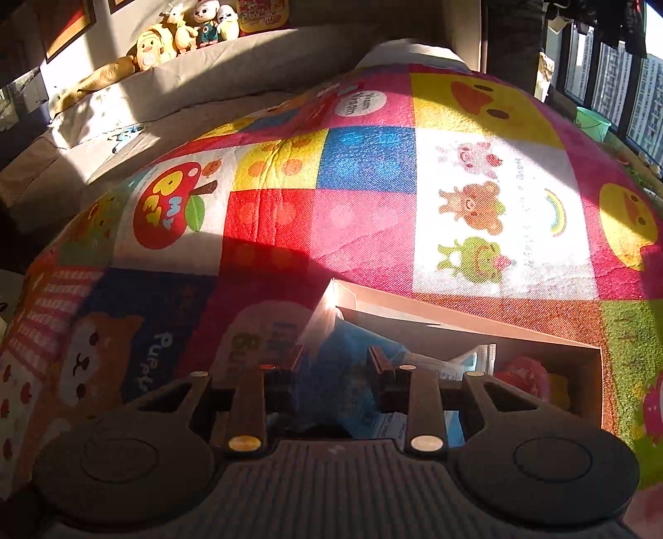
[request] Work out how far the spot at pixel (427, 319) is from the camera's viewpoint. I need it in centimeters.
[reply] 18.9
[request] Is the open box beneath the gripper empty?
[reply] No, it contains several items.
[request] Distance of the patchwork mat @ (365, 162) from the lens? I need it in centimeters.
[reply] 30.3
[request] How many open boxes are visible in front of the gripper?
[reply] There is one open box in front of the gripper.
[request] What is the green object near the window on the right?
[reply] It appears to be a green plastic tub or bucket.
